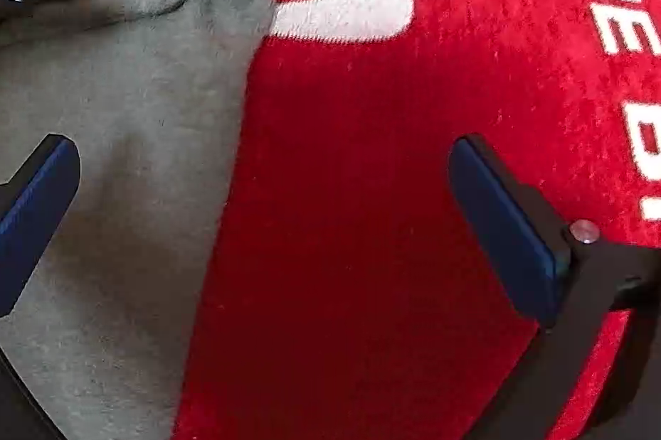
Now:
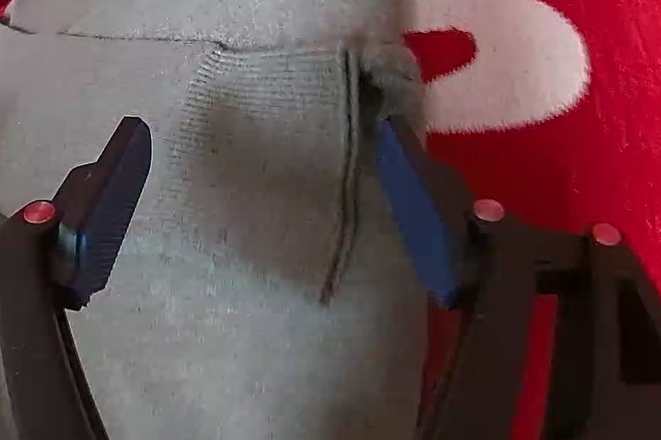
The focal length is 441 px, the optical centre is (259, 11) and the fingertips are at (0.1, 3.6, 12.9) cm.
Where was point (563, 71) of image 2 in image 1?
[391, 15]
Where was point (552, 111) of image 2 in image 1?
[373, 38]
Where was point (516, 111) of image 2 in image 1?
[343, 32]
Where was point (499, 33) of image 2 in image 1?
out of view
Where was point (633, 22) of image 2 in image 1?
out of view
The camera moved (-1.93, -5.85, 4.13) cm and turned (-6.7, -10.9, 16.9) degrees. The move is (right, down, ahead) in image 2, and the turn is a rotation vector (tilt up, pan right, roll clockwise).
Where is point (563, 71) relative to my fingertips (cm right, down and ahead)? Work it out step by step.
In image 1: (391, 15)
Lens distortion: too large to triangulate
Estimated depth ≈ 12.0 cm
Right of the camera ≈ 10.1 cm
Down from the camera ≈ 2.0 cm
From the fingertips = (right, down, depth) - fingertips = (10.1, 2.0, 12.0) - (0.1, 3.6, 12.9) = (10.0, -1.6, -0.9) cm
Would the fingertips close on that exact spot? no
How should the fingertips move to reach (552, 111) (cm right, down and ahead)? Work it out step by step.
In image 1: (373, 38)
Lens distortion: too large to triangulate
Estimated depth ≈ 11.6 cm
Right of the camera ≈ 9.4 cm
Down from the camera ≈ 3.2 cm
From the fingertips = (right, down, depth) - fingertips = (9.4, 3.2, 11.6) - (0.1, 3.6, 12.9) = (9.3, -0.4, -1.3) cm
Would the fingertips close on that exact spot? no
